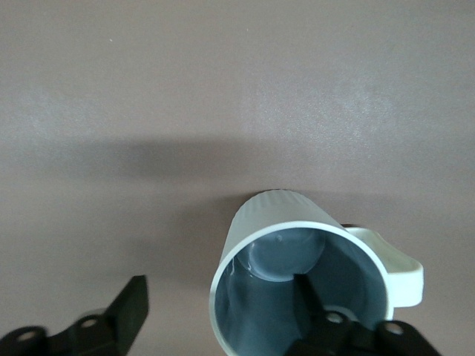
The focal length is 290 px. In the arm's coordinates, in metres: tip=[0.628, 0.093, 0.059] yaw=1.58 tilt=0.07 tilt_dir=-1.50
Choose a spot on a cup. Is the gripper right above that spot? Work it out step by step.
Cup: pixel (280, 236)
Where the gripper would land: (220, 283)
Offset right in the picture ~ 0.038 m
Offset up in the picture ~ 0.009 m
Picture right, in the arm's axes = (cos(yaw), sin(yaw)) = (cos(1.58), sin(1.58)) = (-0.009, 1.000)
Picture up, in the arm's axes = (-sin(yaw), cos(yaw)) = (-1.000, -0.009)
Move = offset right * picture right + offset up * picture up = 0.038 * (-0.009, 1.000) + 0.009 * (-1.000, -0.009) = (-0.009, 0.038) m
Target = tip + move = (0.628, 0.093) + (-0.009, 0.038) = (0.619, 0.131) m
Distance to move = sqrt((-0.009)**2 + 0.038**2) = 0.039 m
Lined up (within 0.02 m)? 0.039 >= 0.02, so no
